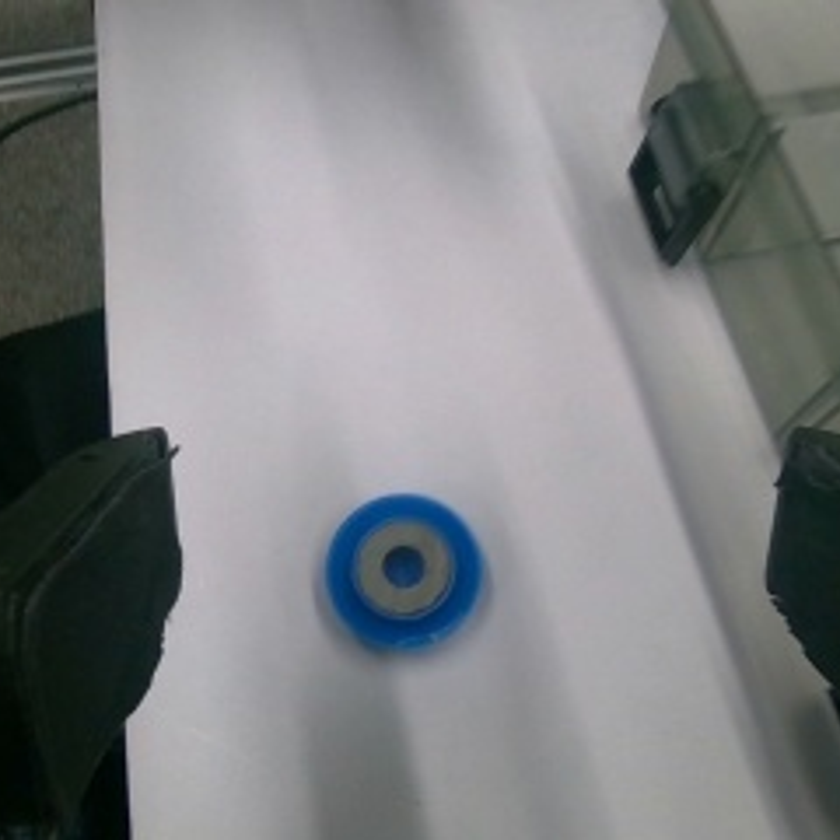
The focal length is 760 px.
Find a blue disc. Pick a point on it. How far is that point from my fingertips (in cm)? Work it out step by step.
Where the fingertips would meet: at (464, 478), depth ~ 11.2 cm
Blue disc: at (404, 568), depth ~ 14.1 cm
Ahead = object depth - fingertip depth = 14.1 - 11.2 = 2.9 cm
Right of the fingertips ~ -0.9 cm
Down from the fingertips ~ 1.9 cm
Straight-line distance = sqrt(ahead**2 + right**2 + down**2) = sqrt(2.9**2 + (-0.9)**2 + 1.9**2) = 3.6 cm
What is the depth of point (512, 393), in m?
0.162
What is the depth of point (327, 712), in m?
0.137
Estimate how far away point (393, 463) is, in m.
0.156
